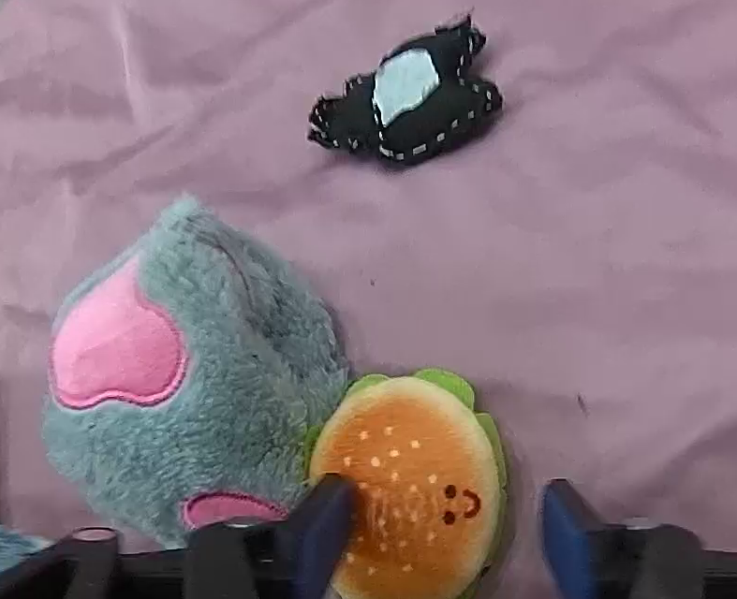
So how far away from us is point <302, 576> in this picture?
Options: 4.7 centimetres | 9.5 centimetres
9.5 centimetres
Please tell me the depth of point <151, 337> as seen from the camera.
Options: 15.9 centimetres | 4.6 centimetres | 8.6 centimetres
15.9 centimetres
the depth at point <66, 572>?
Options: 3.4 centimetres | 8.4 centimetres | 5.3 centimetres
8.4 centimetres
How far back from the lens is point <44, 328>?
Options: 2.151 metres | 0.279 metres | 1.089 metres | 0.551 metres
0.279 metres
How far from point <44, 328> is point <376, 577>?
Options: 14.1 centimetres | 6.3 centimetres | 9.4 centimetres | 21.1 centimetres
21.1 centimetres
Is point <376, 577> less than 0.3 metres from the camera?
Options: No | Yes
Yes
